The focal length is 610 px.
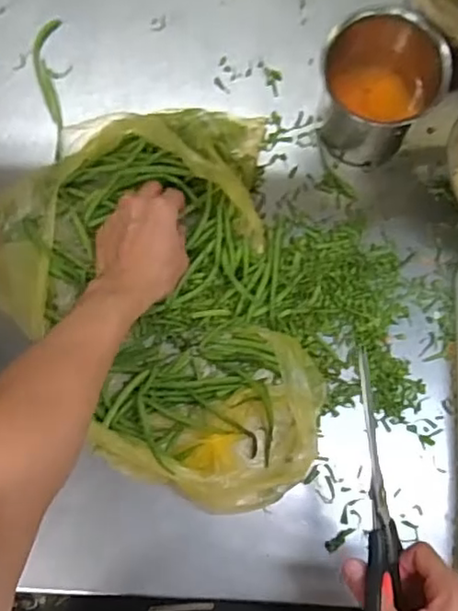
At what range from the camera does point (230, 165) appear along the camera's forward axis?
2.097 ft

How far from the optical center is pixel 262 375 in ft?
1.958

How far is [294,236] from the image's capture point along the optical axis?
651 mm

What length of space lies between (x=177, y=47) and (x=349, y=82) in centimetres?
19.5

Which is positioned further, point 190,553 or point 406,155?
point 406,155

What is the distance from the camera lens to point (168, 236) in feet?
1.812

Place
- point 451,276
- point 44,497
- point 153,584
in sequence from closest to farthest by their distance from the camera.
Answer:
1. point 44,497
2. point 153,584
3. point 451,276

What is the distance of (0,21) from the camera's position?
2.350 feet

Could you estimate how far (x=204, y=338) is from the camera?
0.610 m

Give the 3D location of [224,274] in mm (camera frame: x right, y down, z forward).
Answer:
(-4, -27, 621)

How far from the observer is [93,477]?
562 mm

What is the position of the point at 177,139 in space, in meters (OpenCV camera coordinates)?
(-0.050, -0.152, 0.611)

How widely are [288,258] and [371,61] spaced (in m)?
0.197

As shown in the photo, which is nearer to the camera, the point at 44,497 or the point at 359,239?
the point at 44,497

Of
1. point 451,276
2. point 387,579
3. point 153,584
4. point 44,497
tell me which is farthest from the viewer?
point 451,276

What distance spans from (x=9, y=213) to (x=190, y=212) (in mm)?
182

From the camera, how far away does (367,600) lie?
407 millimetres

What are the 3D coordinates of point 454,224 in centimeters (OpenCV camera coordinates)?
(23.4, -7.8, 66.0)

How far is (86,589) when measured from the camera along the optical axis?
533mm

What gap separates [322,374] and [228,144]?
0.807 feet

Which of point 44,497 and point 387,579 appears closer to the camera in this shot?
point 44,497

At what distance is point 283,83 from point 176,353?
12.54 inches

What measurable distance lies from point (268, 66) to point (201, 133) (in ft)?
0.446
